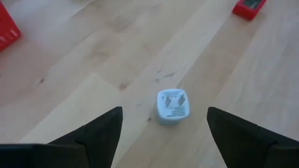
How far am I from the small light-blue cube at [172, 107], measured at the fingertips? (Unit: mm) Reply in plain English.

Around 32 mm to the small light-blue cube at [172, 107].

